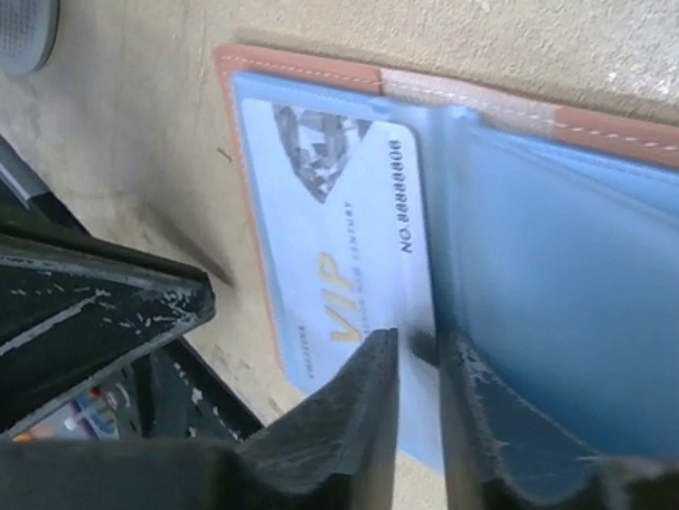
Is the credit cards at (337,238) less than 0.24 m from the camera? True or false? True
Along the viewing direction, how far away is the surface at (129,86)? Report lengths in meters. 0.238 m
When you look at this picture and think about how far things are from the camera, which would you say is nearer, the surface at (33,17) or the surface at (423,429)? The surface at (423,429)
